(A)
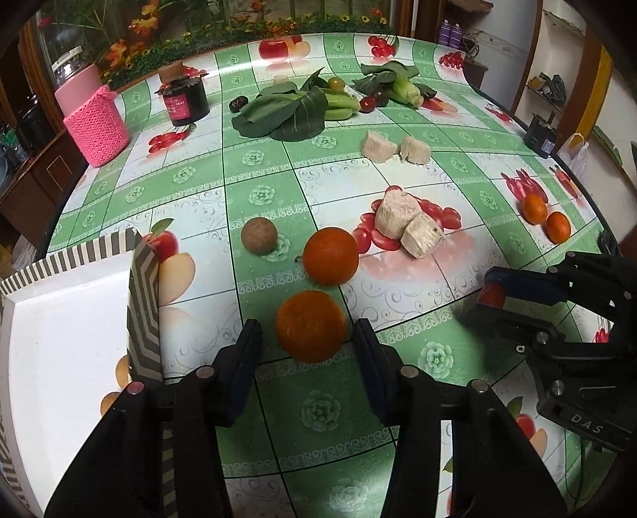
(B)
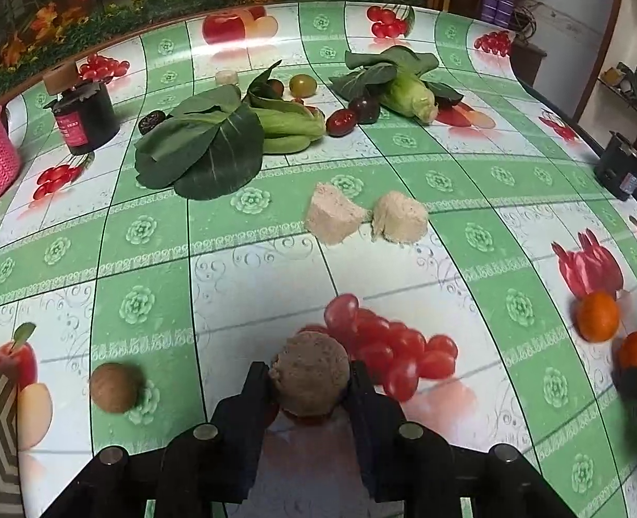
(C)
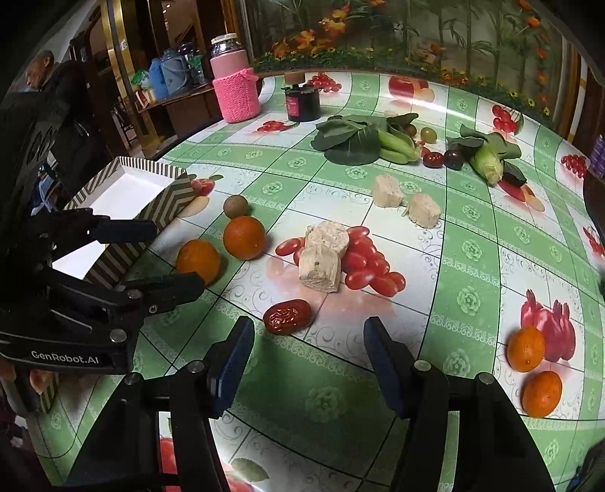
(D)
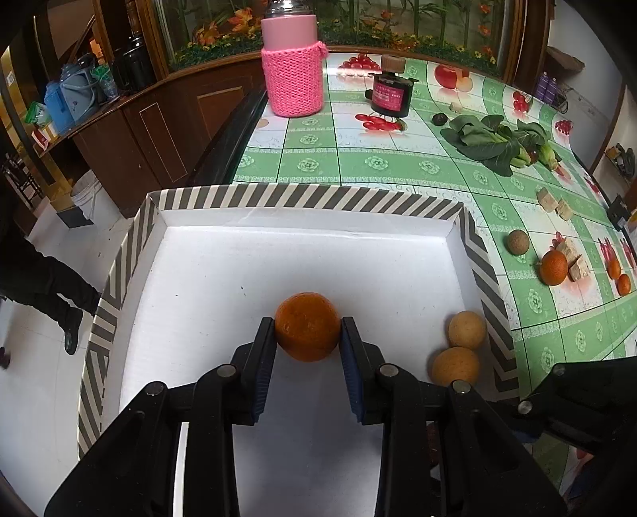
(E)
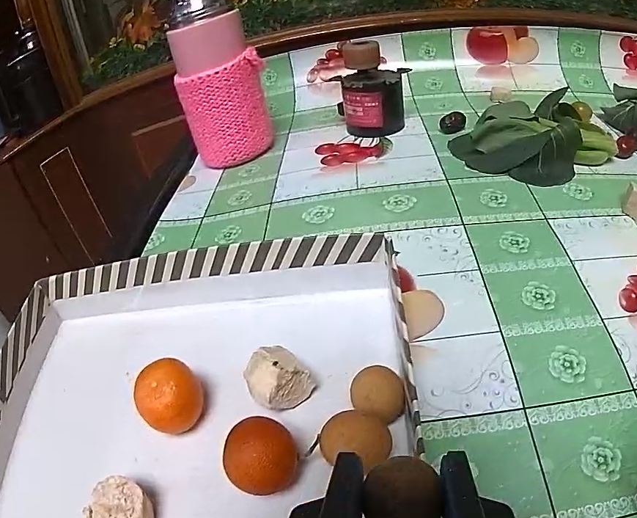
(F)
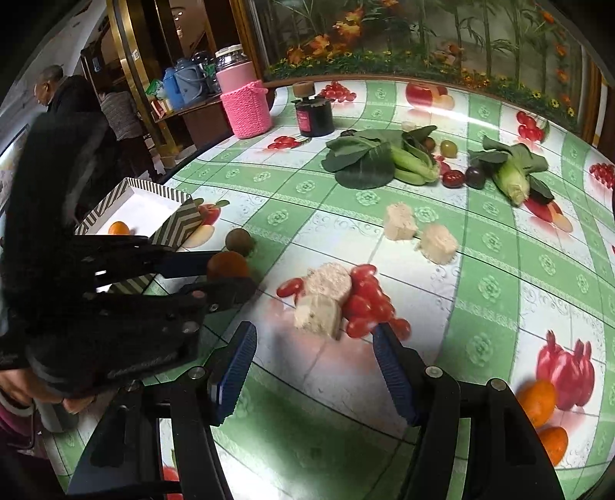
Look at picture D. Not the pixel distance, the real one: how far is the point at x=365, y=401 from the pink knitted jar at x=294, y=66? 31.8 centimetres.
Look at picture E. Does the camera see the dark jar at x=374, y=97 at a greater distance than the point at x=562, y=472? Yes.
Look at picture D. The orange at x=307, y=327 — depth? 10.5 centimetres.
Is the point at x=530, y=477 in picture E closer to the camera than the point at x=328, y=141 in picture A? Yes.
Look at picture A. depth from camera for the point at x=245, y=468 8.8 centimetres.
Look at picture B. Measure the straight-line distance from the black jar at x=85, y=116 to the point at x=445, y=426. 33.6 centimetres.
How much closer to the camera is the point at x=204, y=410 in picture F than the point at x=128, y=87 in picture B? 24.0 centimetres.
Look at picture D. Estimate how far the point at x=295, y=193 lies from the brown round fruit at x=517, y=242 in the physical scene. 18.6 centimetres.
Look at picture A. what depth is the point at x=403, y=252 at 15.0 centimetres.
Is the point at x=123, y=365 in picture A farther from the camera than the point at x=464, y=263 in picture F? No.
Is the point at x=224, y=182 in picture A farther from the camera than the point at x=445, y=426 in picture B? Yes.
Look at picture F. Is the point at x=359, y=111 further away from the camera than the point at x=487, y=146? Yes.
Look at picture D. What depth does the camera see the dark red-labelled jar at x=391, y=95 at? 26.2 centimetres.
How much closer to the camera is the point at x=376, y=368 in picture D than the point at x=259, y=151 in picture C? 19.7 centimetres.
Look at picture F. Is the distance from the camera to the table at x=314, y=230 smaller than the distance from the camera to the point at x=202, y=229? Yes.
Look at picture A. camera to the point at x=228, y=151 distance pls 21.3 centimetres.
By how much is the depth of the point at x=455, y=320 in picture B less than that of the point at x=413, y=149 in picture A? 4.3 centimetres.
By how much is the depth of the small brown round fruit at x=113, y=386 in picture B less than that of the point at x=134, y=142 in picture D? 77.5 centimetres.
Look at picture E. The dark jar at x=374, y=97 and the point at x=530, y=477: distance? 34.0 centimetres.
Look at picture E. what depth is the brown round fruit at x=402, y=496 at 9.6 centimetres.
